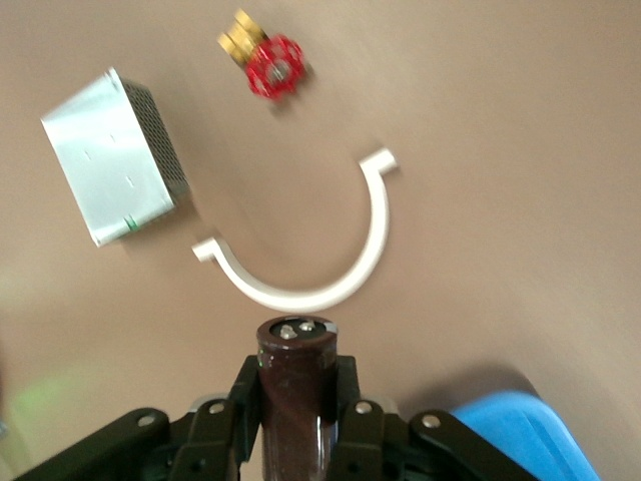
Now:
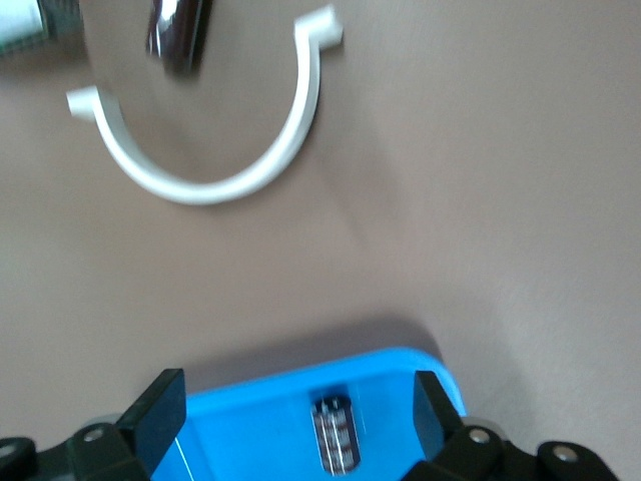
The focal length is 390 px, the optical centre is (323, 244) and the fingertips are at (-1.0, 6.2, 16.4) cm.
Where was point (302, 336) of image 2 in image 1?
[413, 397]
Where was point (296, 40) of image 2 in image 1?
[365, 175]
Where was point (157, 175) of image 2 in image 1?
[272, 293]
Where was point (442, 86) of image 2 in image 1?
[485, 183]
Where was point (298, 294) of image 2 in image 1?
[403, 363]
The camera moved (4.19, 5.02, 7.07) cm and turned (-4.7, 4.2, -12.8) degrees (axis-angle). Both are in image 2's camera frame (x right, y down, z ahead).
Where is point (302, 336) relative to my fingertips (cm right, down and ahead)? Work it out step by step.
Same point in image 1: (413, 397)
Lens distortion: small
Without the rotation = (413, 397) rotated by (4.7, -4.2, 12.8) degrees = (350, 372)
Parallax in x = 350 − 302 = 48 px
Pixels from centre = 350 − 323 = 27 px
Depth = (focal length × move right − pixels from centre × move ahead) / parallax = (390 × 4.19 − 27 × 7.07) / 48 = (1634.1 − 190.89) / 48 = 1443.21 / 48 = 30.1 cm
Right of the camera = (x − centre x) × depth / focal length = (302 − 323) × 30.1 / 390 = -1.6 cm
Down from the camera = (y − centre y) × depth / focal length = (336 − 244) × 30.1 / 390 = 7.1 cm
Offset = (right, down, depth) − fingertips = (-1.6, 7.1, 30.1) − (-1.0, 6.2, 16.4) = (-0.6, 0.9, 13.7) cm
Between the fingers? no
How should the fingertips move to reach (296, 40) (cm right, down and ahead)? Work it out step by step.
Same point in image 1: (365, 175)
Lens distortion: small
Without the rotation = (365, 175) rotated by (4.7, -4.2, 12.8) degrees = (355, 150)
Parallax in y = 150 − 40 = 110 px
Pixels from centre = 150 − 244 = -94 px
Depth = (focal length × move down − pixels from centre × move ahead) / parallax = (390 × 5.02 − (-94) × 7.07) / 110 = (1957.8 − (-664.58)) / 110 = 2622.38 / 110 = 23.8 cm
Right of the camera ≈ -1.6 cm
Down from the camera ≈ -12.6 cm
Offset = (right, down, depth) − fingertips = (-1.6, -12.6, 23.8) − (-1.0, 6.2, 16.4) = (-0.6, -18.8, 7.4) cm
Between the fingers? no
